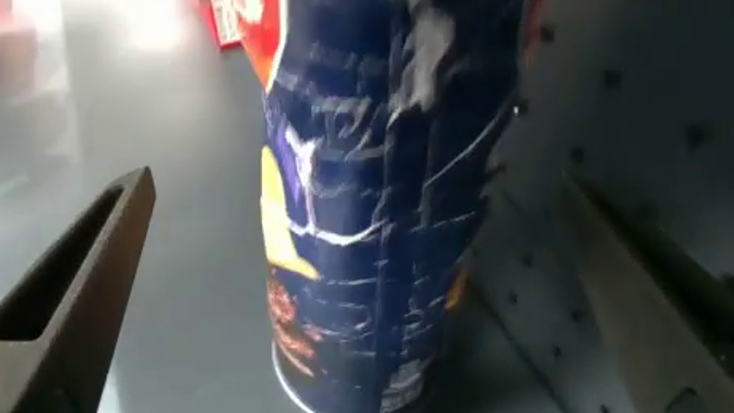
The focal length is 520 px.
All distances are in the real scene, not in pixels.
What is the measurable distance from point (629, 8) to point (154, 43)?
36.0 centimetres

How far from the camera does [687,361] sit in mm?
83

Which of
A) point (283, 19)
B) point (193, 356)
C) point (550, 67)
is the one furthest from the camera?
point (193, 356)

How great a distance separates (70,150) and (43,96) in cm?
6.8

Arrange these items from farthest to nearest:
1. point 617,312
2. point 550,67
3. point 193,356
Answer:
1. point 193,356
2. point 550,67
3. point 617,312

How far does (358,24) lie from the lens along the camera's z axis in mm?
75

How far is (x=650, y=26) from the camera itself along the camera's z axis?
0.132 m

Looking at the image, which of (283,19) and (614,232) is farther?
(614,232)

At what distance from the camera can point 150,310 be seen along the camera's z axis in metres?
0.241

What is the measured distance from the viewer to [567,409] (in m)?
0.209

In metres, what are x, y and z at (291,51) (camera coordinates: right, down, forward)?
(-0.012, -0.024, 0.081)

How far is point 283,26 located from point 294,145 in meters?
0.022

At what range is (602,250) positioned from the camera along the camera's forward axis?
0.350ft

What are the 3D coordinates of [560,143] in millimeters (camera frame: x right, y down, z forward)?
(60, -20, 170)

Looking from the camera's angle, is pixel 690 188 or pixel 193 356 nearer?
pixel 690 188

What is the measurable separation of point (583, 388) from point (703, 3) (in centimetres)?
13.5

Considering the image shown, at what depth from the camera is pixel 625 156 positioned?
0.149 meters

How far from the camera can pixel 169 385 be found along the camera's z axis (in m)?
0.218

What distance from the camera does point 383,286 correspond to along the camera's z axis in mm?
123

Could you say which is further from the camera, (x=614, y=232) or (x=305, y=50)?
(x=614, y=232)

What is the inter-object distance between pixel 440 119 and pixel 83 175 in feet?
0.913

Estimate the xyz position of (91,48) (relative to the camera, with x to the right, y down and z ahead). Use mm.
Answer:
(-217, -124, 391)

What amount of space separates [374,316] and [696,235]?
83mm
